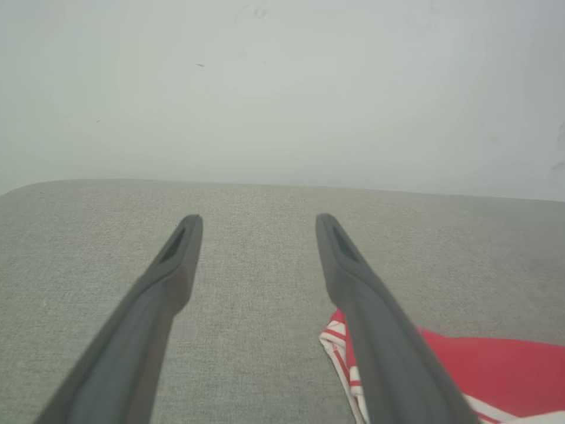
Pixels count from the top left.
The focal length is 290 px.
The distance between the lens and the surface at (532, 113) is 61.4 centimeters.
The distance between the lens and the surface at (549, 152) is 66.6 centimeters.
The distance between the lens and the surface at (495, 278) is 31.6 centimeters.
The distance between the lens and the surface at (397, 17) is 49.9 centimeters.
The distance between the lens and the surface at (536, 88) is 58.6 centimeters.
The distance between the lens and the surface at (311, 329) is 24.2 centimeters.
